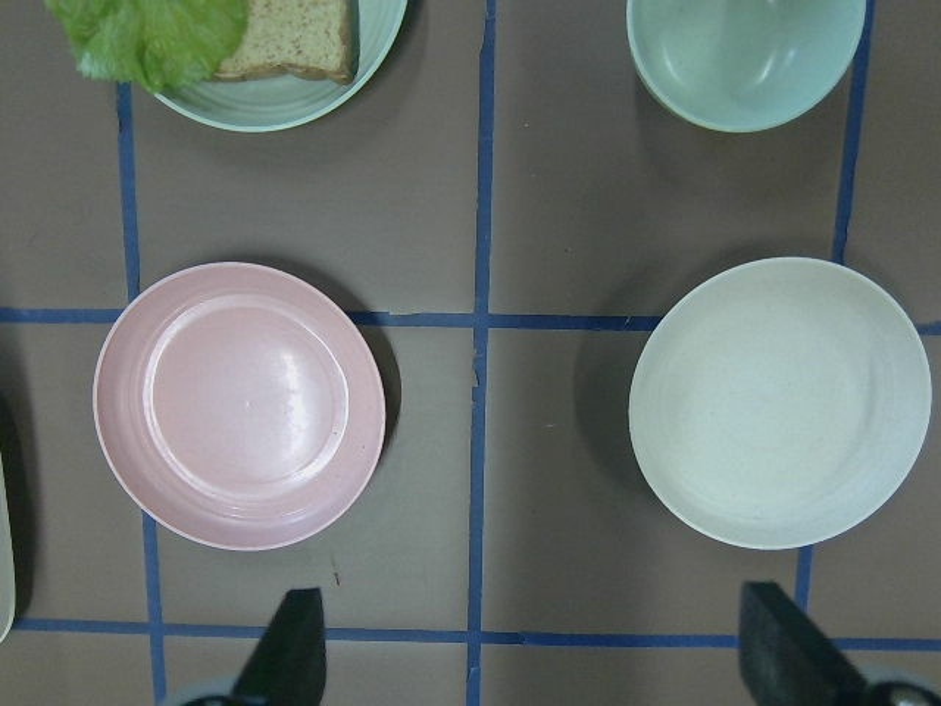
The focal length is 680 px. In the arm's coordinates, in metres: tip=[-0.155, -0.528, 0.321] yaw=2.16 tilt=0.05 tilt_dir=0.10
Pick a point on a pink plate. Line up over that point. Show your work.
Pink plate: at (238, 405)
Going straight down, the gripper lands at: (502, 368)
Gap right in the picture ≈ -0.190 m
Gap up in the picture ≈ -0.025 m
Picture right, in the arm's axes = (cos(yaw), sin(yaw)) = (cos(2.16), sin(2.16)) = (-0.556, 0.831)
Picture up, in the arm's axes = (-sin(yaw), cos(yaw)) = (-0.831, -0.556)
Move = gap right · picture right + gap up · picture up = -0.190 · (-0.556, 0.831) + (-0.025) · (-0.831, -0.556) = (0.126, -0.144) m
Goal = tip + move = (-0.155, -0.528) + (0.126, -0.144) = (-0.029, -0.672) m
Distance to move = √(0.126² + (-0.144)²) = 0.191 m
Lined up already (within 0.02 m)? 0.191 ≥ 0.02, so no
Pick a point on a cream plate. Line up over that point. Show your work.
Cream plate: at (780, 402)
Going straight down, the gripper lands at: (502, 368)
Gap right in the picture ≈ 0.195 m
Gap up in the picture ≈ -0.025 m
Picture right, in the arm's axes = (cos(yaw), sin(yaw)) = (cos(2.16), sin(2.16)) = (-0.556, 0.831)
Picture up, in the arm's axes = (-sin(yaw), cos(yaw)) = (-0.831, -0.556)
Move = gap right · picture right + gap up · picture up = 0.195 · (-0.556, 0.831) + (-0.025) · (-0.831, -0.556) = (-0.088, 0.176) m
Goal = tip + move = (-0.155, -0.528) + (-0.088, 0.176) = (-0.243, -0.352) m
Distance to move = √((-0.088)² + 0.176²) = 0.197 m
Lined up already (within 0.02 m)? 0.197 ≥ 0.02, so no
